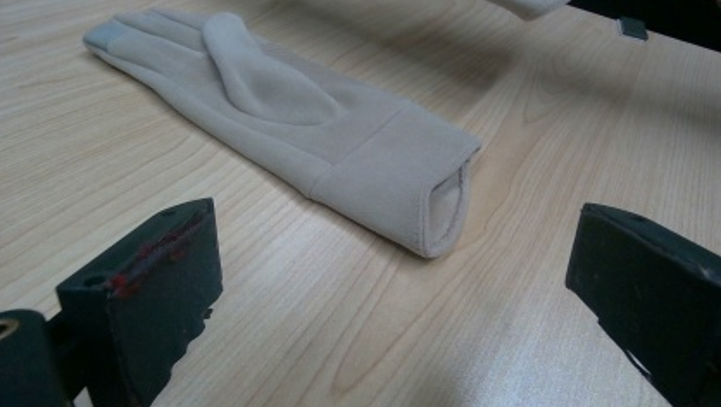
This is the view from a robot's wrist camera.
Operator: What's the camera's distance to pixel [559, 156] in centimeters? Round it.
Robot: Roughly 21 cm.
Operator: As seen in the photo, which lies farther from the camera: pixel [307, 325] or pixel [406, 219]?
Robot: Pixel [406, 219] is further away.
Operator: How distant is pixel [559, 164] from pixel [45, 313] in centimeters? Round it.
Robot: I'd say 23 cm.
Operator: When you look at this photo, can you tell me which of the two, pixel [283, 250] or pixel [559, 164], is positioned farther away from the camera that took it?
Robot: The farther one is pixel [559, 164].
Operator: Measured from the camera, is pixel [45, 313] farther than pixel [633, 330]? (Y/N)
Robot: Y
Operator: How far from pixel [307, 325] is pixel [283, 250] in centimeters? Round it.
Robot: Best guess: 3 cm.
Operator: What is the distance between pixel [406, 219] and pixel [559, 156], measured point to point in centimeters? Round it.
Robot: It comes to 11 cm.
